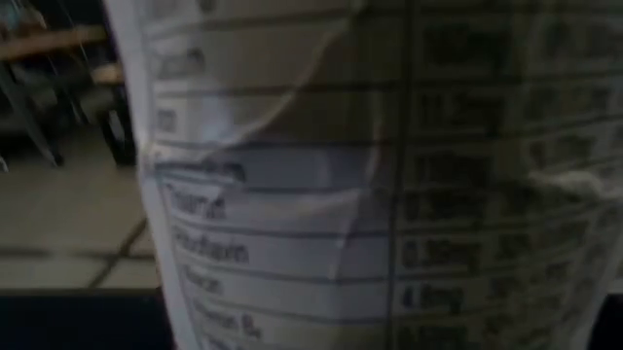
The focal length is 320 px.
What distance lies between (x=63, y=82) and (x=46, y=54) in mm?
291

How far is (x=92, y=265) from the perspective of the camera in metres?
1.878

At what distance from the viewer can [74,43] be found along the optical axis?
3105 mm

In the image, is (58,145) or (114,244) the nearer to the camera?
(114,244)

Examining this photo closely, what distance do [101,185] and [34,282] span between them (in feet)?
3.450

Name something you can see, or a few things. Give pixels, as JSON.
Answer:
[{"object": "printed nutrition panel", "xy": [292, 194]}]

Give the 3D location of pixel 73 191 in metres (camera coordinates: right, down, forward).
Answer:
(-2.013, 0.111, 2.615)

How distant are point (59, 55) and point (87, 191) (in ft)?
4.983

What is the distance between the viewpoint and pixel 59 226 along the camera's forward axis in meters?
2.218

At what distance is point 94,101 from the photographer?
11.239 ft

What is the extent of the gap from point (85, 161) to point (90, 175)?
0.336m

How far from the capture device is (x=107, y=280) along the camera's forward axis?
1.773m

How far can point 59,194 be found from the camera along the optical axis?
2566 millimetres

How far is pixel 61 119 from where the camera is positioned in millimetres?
3330

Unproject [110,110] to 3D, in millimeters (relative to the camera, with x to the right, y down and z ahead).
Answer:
(-1755, -585, 2699)

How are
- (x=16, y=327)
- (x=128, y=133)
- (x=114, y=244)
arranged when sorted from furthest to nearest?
(x=128, y=133) → (x=114, y=244) → (x=16, y=327)

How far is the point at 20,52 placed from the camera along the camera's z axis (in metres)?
2.704

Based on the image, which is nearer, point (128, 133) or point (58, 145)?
point (128, 133)
